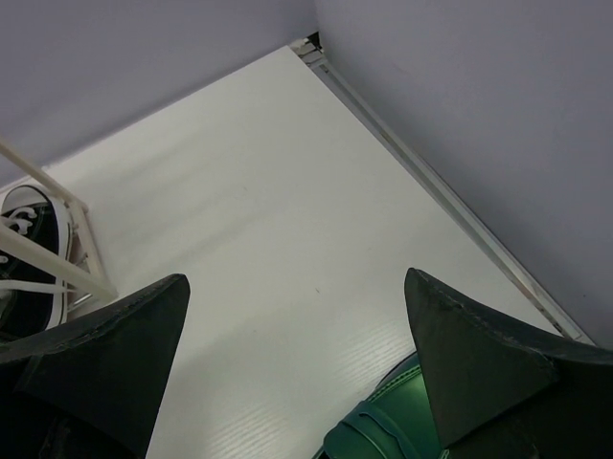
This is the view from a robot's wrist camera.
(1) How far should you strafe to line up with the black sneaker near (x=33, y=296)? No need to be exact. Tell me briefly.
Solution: Close to 317mm left.
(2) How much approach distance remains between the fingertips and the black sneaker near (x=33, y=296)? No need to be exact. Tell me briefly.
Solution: That'd be 144mm.
